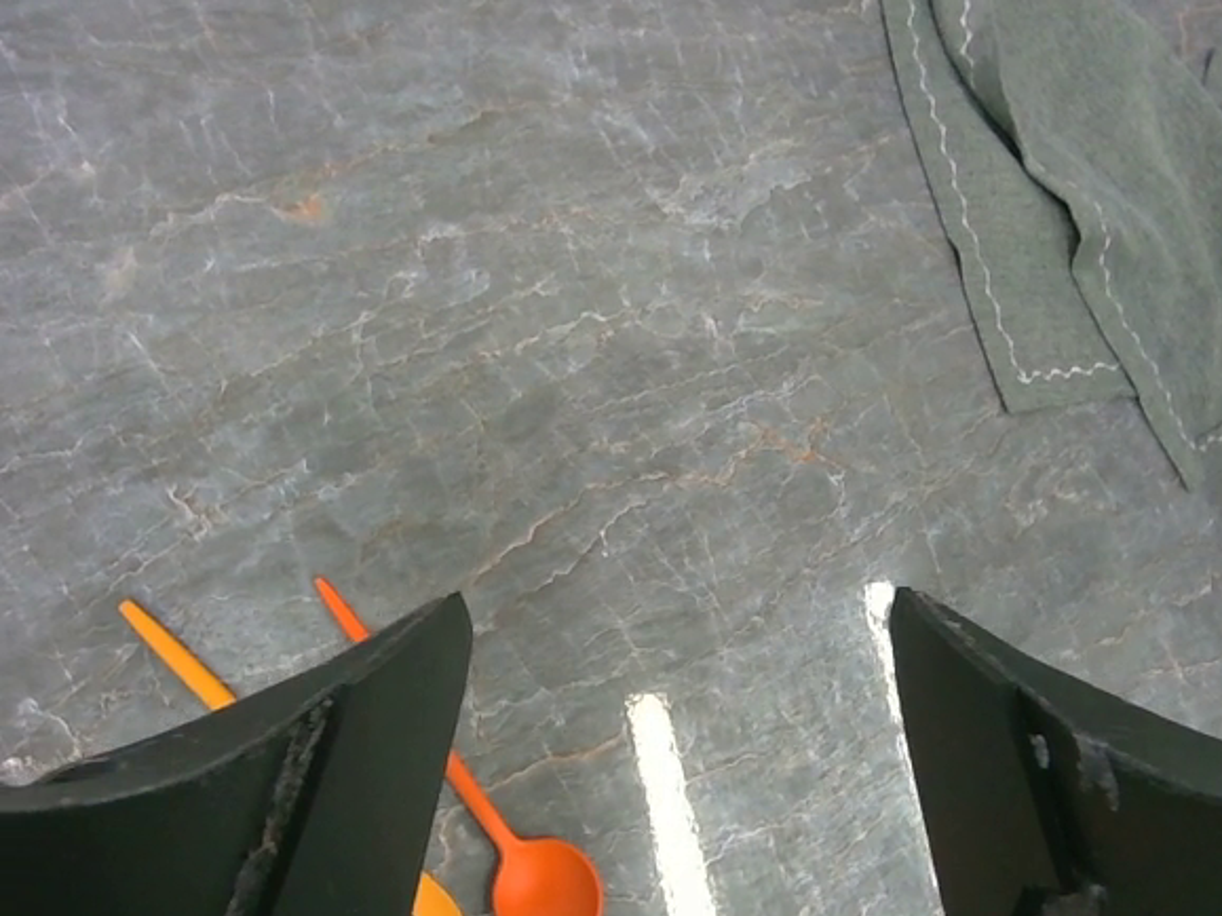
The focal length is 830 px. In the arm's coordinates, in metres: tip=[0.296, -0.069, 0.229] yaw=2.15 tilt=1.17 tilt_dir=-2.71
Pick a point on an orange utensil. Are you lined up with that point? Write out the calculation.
Orange utensil: pixel (545, 887)
Spot straight below the gripper: (512, 684)
Gap right in the image ≈ 0.015 m
Gap up in the image ≈ -0.079 m
Image right, in the arm's axes = (cos(yaw), sin(yaw)) = (cos(2.15), sin(2.15)) = (-0.547, 0.837)
Image up, in the arm's axes = (-sin(yaw), cos(yaw)) = (-0.837, -0.547)
Move = gap right × image right + gap up × image up = 0.015 × (-0.547, 0.837) + (-0.079) × (-0.837, -0.547) = (0.058, 0.056) m
Goal = tip + move = (0.296, -0.069) + (0.058, 0.056) = (0.354, -0.013) m
Length of the move = √(0.058² + 0.056²) = 0.081 m
Lined up (within 0.02 m)? 0.081 ≥ 0.02, so no
